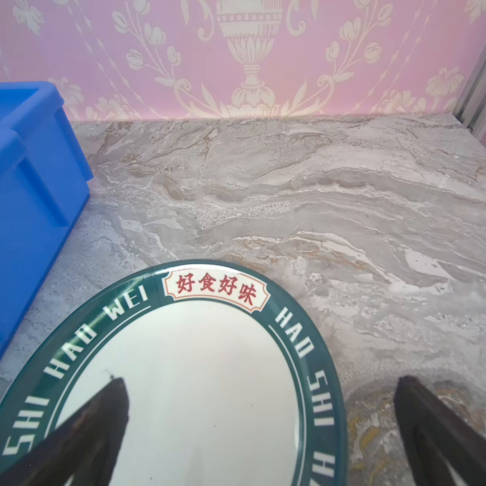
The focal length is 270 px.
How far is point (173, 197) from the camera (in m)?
0.281
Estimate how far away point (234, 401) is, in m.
0.157
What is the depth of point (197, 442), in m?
0.146
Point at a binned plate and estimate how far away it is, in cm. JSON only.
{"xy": [213, 346], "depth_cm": 17.8}
